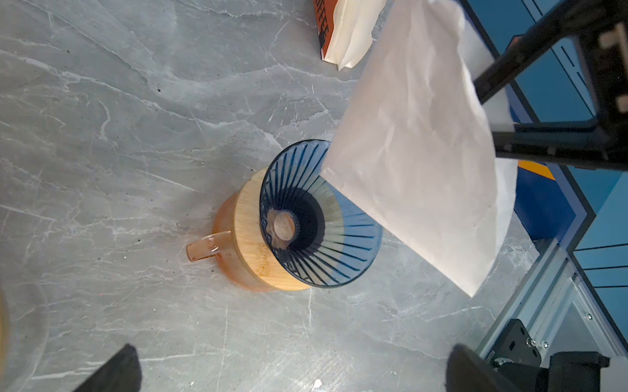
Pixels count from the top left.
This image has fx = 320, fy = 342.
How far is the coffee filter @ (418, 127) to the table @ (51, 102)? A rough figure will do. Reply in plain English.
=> I'd say 332 millimeters.
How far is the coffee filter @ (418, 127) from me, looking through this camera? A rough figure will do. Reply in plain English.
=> It's 144 millimeters away.
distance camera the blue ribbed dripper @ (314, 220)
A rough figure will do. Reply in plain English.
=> Looks like 277 millimeters.
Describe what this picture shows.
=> A black gripper holds a white paper filter near a blue ribbed dripper with a wooden collar beneath it, on a grey marbled surface.
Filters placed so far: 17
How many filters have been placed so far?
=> 17 filters
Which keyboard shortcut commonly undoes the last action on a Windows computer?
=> Ctrl+Z
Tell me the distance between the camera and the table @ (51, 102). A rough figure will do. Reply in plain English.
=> The depth is 283 millimeters.
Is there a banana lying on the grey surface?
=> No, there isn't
